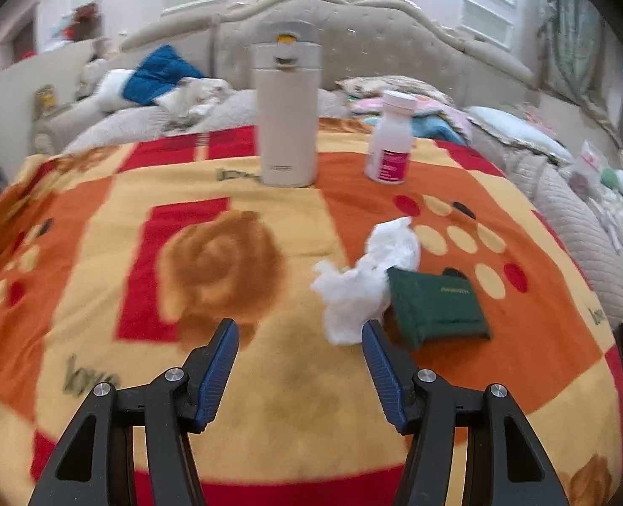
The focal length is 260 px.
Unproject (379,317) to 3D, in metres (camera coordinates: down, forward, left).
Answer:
(0.037, 0.146, -0.040)

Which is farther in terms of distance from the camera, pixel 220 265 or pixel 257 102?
pixel 257 102

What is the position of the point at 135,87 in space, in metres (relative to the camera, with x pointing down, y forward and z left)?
(-0.970, 1.009, 0.986)

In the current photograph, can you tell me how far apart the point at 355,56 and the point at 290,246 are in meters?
1.37

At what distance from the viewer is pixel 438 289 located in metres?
0.15

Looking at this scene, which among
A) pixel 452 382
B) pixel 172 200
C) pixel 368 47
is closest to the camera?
pixel 452 382

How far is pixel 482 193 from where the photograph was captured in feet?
0.99

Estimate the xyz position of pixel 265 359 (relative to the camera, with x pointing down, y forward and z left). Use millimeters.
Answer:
(62, 141, 27)

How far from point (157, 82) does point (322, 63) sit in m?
0.93

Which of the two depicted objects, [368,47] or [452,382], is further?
[368,47]

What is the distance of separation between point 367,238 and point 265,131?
13.9 cm

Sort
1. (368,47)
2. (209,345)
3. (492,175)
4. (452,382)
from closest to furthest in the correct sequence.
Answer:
(209,345) → (452,382) → (492,175) → (368,47)

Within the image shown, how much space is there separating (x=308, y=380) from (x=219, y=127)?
96.0 centimetres

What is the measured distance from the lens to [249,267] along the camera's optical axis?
189mm

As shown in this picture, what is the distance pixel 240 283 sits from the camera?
179mm

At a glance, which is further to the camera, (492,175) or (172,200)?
(492,175)

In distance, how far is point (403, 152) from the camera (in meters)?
0.26

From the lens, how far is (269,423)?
0.12 metres

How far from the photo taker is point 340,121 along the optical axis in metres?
0.43

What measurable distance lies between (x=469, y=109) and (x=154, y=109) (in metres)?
1.78

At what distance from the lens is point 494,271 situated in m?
0.20

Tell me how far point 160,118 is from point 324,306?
1.20 m

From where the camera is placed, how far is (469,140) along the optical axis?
781 millimetres
